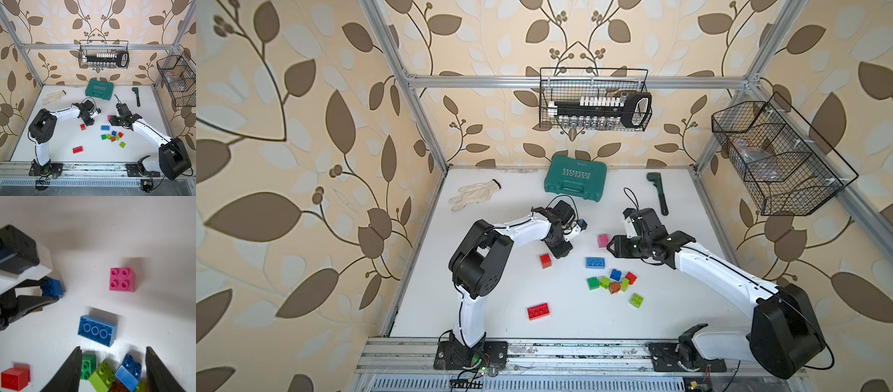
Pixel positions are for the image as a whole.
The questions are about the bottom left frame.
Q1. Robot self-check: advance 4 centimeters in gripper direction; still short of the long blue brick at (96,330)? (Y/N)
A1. Y.

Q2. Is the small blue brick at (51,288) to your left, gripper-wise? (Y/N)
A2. Y.

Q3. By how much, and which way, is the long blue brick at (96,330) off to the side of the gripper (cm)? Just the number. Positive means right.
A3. -2.7

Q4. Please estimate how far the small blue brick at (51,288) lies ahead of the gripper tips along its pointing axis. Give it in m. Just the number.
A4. 0.127

